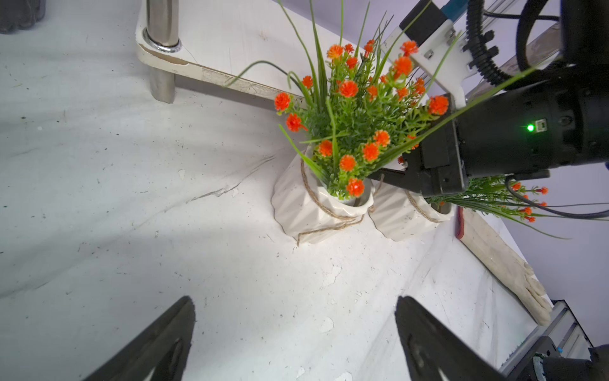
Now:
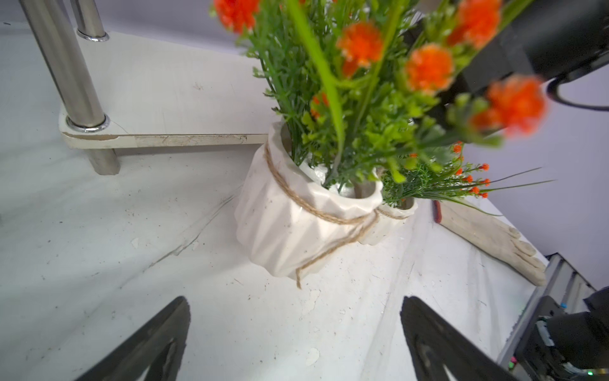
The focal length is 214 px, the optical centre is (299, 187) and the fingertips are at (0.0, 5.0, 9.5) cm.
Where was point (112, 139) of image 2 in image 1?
[181, 64]
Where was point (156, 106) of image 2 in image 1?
[223, 44]
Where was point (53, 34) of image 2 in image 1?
out of view
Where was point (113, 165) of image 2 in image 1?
[170, 92]
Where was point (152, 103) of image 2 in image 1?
[220, 40]
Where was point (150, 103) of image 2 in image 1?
[219, 40]
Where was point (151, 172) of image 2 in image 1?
[202, 110]
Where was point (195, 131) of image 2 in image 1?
[257, 80]
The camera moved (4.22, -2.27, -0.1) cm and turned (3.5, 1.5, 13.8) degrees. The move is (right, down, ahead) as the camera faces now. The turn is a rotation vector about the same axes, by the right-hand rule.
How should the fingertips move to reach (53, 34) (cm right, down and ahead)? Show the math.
Match in image 1: out of view, so can't triangulate
Estimated depth ≈ 14.4 cm
Right of the camera ≈ -16.7 cm
Down from the camera ≈ -9.7 cm
From the fingertips = (right, down, depth) - fingertips = (-16.7, -9.7, 14.4) - (0.0, 5.0, 9.5) = (-16.7, -14.7, 4.9) cm
Between the fingers? no
